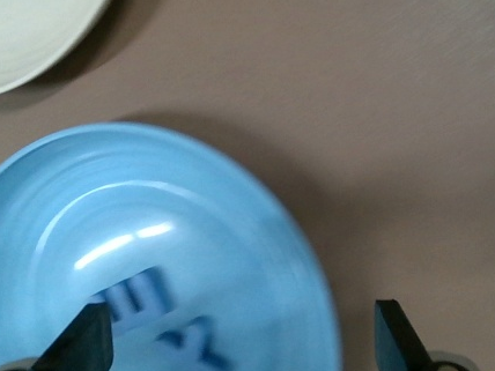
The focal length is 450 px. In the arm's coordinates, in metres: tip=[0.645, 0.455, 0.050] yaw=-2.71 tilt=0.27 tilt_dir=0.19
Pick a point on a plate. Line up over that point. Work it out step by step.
Plate: at (98, 206)
Spot straight below the gripper: (271, 272)
Gap right in the picture ~ -0.088 m
Gap up in the picture ~ 0.026 m
Picture right, in the arm's axes = (cos(yaw), sin(yaw)) = (cos(-2.71), sin(-2.71)) = (-0.908, -0.418)
Picture up, in the arm's axes = (-sin(yaw), cos(yaw)) = (0.418, -0.908)
Move = gap right * picture right + gap up * picture up = -0.088 * (-0.908, -0.418) + 0.026 * (0.418, -0.908) = (0.091, 0.013) m
Target = tip + move = (0.645, 0.455) + (0.091, 0.013) = (0.736, 0.468) m
Length of the move = sqrt(0.091**2 + 0.013**2) = 0.092 m
Lined up to begin with (within 0.02 m)? 0.092 >= 0.02, so no
